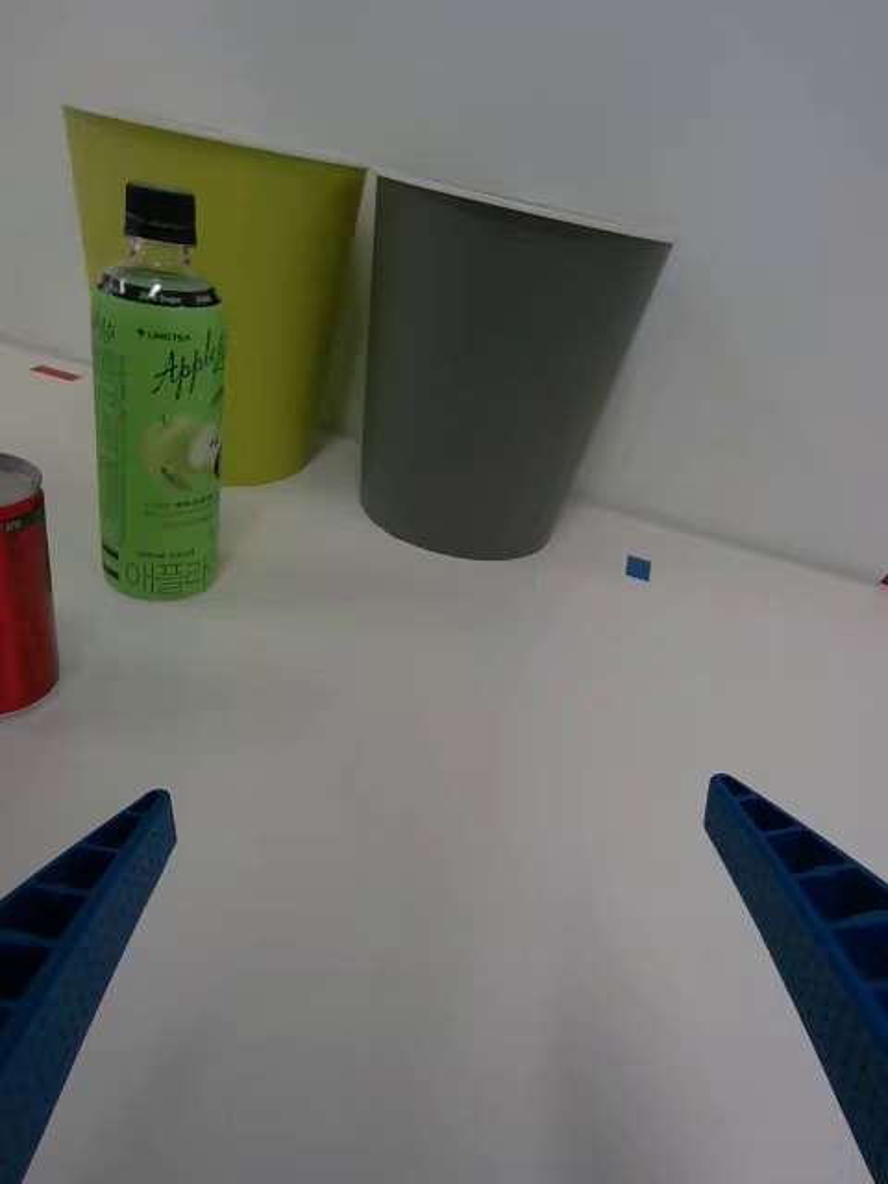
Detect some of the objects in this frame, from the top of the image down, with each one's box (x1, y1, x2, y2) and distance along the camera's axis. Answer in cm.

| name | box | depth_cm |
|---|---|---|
| yellow-green bin | [65, 107, 364, 485] | 45.1 |
| dark gray bin | [361, 178, 670, 559] | 43.2 |
| green plastic bottle | [91, 183, 226, 599] | 33.1 |

